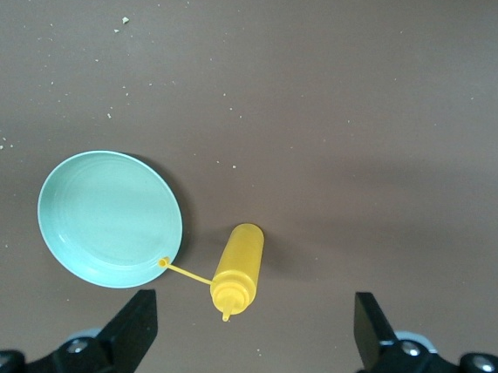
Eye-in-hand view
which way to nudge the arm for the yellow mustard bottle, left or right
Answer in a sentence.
The lateral correction needed for the yellow mustard bottle is to the left.
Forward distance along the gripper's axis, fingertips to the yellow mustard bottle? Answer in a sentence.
Projected onto the approach axis, the distance from the fingertips to the yellow mustard bottle comes to 16.7cm.
